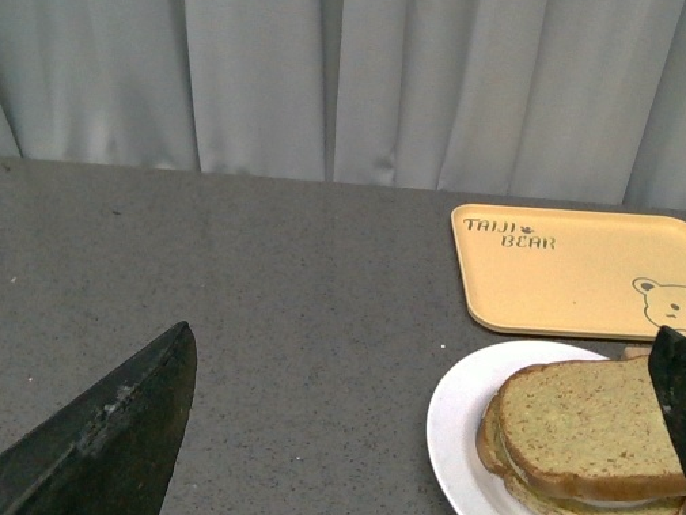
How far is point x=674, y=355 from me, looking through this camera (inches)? 3.5
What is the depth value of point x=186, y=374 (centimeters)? 9.6
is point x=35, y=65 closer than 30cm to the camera no
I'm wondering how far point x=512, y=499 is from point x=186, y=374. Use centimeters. 33.8
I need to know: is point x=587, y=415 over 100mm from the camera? yes
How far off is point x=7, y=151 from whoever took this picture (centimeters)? 78.2
